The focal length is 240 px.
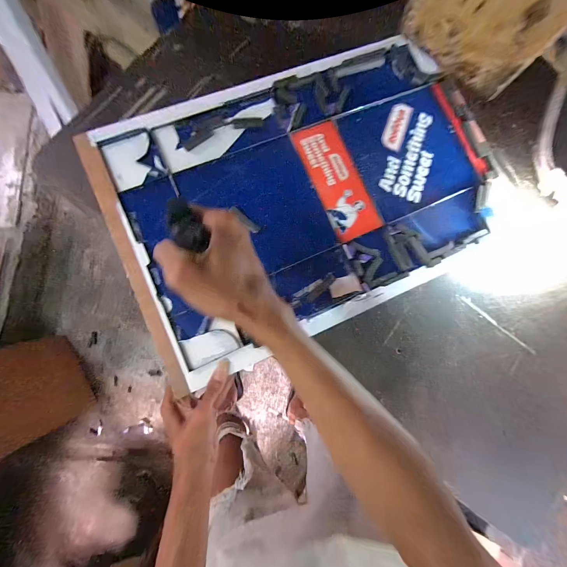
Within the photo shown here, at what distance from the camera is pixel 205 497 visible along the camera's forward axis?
0.287m

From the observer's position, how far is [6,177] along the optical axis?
36.37 inches

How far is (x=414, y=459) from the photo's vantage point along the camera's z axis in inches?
8.29

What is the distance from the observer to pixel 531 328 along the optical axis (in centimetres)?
42.4

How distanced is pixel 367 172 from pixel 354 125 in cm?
8.7

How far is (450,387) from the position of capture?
1.316 feet

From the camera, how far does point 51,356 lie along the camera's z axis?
100.6cm

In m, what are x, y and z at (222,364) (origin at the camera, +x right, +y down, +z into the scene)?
(-0.086, 0.114, 0.343)

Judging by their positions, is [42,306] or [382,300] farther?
[42,306]

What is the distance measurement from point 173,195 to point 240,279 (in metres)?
0.255

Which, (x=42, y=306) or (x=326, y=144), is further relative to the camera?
(x=42, y=306)

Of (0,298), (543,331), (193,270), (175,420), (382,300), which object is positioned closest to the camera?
(193,270)

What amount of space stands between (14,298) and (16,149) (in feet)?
1.891

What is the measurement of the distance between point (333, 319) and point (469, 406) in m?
0.274

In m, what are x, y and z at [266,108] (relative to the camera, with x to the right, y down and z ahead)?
(-0.027, -0.282, 0.394)

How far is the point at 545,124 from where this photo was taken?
0.348 meters

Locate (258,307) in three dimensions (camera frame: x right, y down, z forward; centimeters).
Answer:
(-1.9, 1.8, 19.1)

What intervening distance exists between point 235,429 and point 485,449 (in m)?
0.491

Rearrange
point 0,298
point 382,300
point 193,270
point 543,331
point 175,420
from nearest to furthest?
point 193,270, point 175,420, point 382,300, point 543,331, point 0,298

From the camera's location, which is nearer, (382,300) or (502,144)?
(382,300)

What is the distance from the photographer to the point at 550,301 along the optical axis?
17.10 inches

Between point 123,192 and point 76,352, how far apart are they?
3.536 ft

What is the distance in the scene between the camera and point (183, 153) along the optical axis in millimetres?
379
